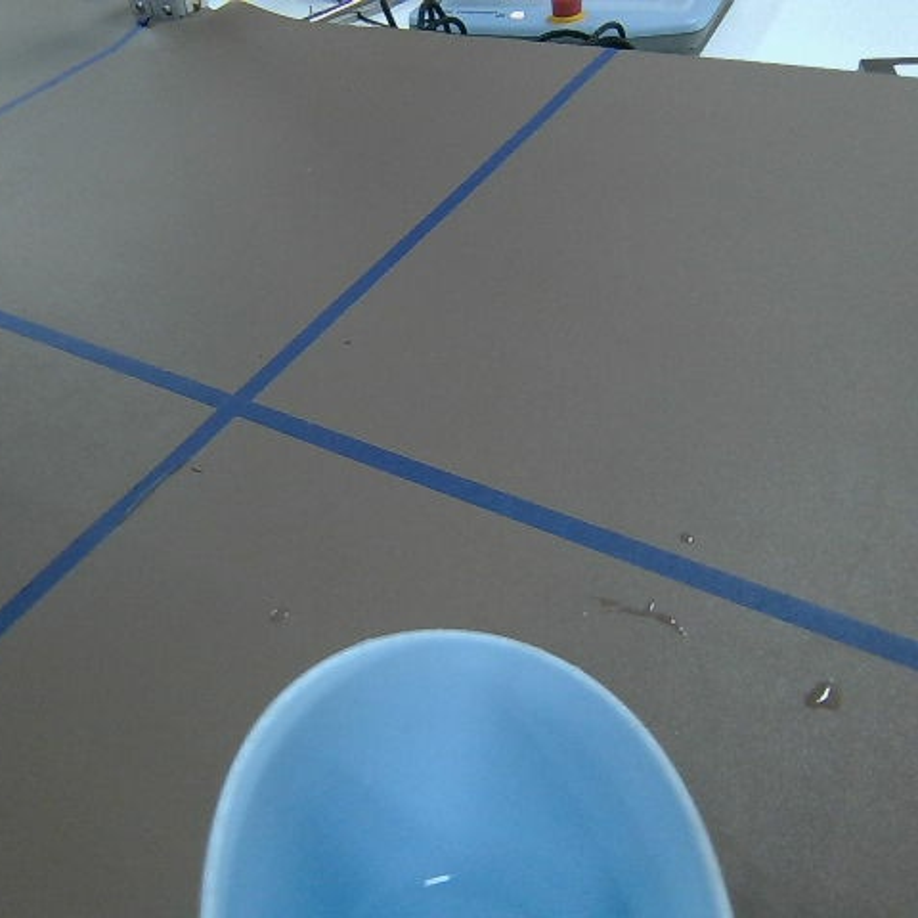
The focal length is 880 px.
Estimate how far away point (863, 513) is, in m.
0.295
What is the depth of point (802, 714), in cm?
24.9
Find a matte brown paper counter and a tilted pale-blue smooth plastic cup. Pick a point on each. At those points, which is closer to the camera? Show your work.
Matte brown paper counter: pixel (618, 251), depth ~ 42.6 cm
Tilted pale-blue smooth plastic cup: pixel (465, 785), depth ~ 18.3 cm
Comparison: 18.3 < 42.6
Answer: tilted pale-blue smooth plastic cup
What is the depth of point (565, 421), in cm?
34.6
